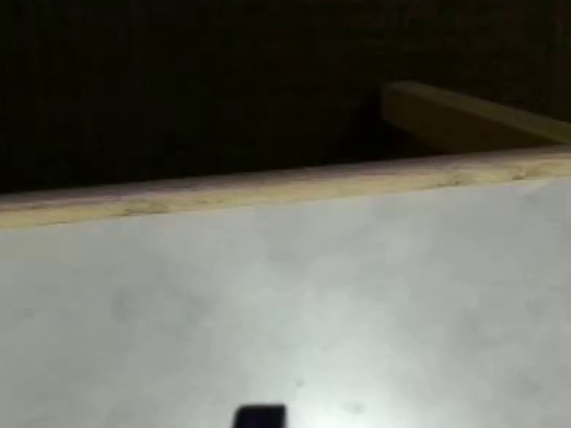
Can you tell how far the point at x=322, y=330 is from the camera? 53.9 cm.
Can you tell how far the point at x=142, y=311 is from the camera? 52.5 cm.
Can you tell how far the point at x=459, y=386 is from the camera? 55.6 cm.
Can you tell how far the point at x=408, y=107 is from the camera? 121.3 cm.
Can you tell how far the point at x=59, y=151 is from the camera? 130.2 cm.
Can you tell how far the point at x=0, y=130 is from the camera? 128.7 cm.
